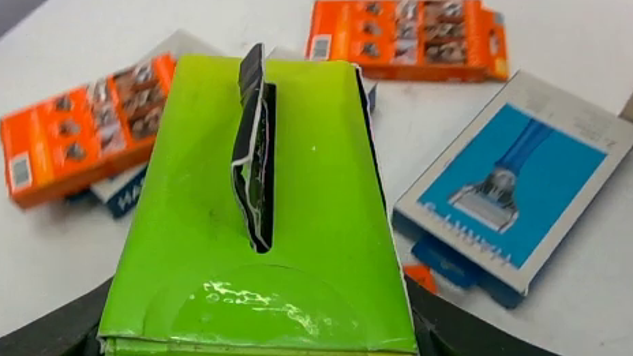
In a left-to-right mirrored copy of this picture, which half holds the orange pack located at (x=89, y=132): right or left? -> Right
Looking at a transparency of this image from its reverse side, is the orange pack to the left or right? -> Right
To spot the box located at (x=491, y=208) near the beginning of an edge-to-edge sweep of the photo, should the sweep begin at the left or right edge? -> Right
